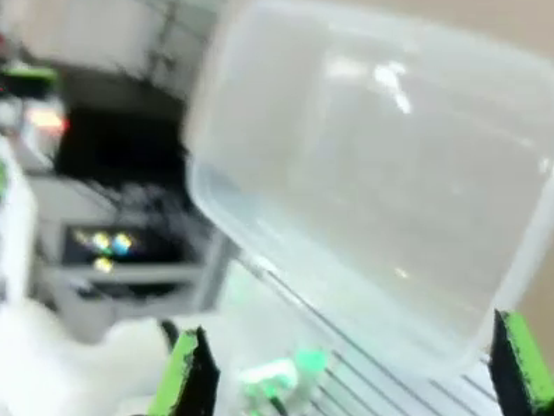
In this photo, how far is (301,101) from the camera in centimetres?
53.2

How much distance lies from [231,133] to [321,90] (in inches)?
5.80

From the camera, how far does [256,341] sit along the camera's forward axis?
0.681 metres

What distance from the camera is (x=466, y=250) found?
379mm

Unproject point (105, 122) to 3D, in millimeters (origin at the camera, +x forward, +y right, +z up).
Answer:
(1670, -594, 291)

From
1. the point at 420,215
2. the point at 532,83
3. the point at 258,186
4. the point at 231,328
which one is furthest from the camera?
the point at 231,328

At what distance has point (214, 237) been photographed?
2.103 meters

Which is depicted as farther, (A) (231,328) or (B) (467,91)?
(A) (231,328)

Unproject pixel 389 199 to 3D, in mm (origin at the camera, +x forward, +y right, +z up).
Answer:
(439, 99, 7)

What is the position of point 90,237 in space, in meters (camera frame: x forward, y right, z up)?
(2.269, -0.877, -0.134)

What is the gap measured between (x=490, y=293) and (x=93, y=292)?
1776 millimetres

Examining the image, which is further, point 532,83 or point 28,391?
point 28,391

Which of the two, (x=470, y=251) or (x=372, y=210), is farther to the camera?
(x=372, y=210)

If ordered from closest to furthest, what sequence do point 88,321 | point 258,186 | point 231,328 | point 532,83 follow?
point 532,83
point 258,186
point 231,328
point 88,321

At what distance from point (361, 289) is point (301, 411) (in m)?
0.328

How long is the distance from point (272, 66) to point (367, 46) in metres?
0.139

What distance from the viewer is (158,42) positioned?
7.149ft

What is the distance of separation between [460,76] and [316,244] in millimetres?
214

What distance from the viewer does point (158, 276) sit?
201.7 cm

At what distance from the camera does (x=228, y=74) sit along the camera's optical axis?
570mm

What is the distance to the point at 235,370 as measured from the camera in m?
0.642

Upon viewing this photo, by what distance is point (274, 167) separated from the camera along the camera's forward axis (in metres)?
0.556

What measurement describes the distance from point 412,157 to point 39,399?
1.515 feet
